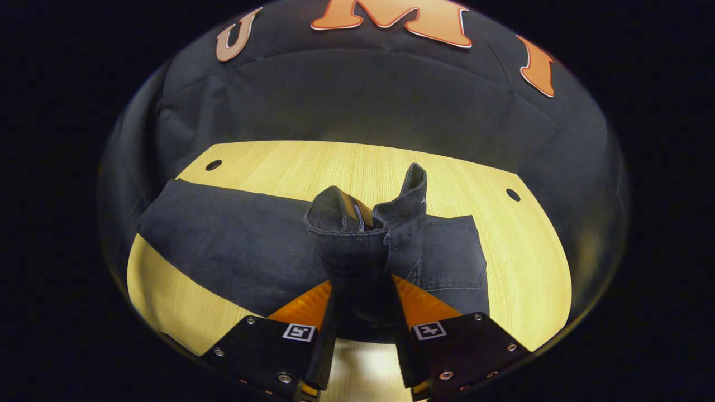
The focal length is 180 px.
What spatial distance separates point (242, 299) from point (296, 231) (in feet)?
0.442

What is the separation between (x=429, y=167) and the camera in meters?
0.406

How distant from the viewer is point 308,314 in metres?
0.086

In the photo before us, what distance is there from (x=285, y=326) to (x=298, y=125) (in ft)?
1.650

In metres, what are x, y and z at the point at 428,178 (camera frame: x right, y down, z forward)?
(0.154, -0.068, 0.373)

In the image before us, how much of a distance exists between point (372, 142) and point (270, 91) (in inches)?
13.05

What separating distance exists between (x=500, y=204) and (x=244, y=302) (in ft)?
1.717

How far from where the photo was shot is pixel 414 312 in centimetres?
8.4

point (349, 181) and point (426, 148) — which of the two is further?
point (426, 148)

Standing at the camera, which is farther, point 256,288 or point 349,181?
point 349,181

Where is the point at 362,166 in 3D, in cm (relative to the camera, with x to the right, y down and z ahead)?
(0.8, -10.2, 39.5)

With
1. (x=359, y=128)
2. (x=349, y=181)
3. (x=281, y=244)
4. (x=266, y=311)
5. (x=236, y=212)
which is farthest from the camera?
(x=359, y=128)

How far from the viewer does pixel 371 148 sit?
17.88 inches

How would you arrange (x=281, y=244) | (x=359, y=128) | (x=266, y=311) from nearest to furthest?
(x=266, y=311) < (x=281, y=244) < (x=359, y=128)

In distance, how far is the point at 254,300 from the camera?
160 millimetres

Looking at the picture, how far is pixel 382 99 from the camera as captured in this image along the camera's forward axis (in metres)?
0.344

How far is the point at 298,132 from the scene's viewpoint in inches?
17.70

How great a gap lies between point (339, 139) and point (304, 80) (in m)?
0.214

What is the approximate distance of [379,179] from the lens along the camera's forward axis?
0.363m

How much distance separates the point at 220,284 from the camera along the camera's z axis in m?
0.164

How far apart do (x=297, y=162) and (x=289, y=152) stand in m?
0.068

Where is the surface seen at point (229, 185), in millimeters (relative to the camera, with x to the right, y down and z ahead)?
(-298, -55, 336)
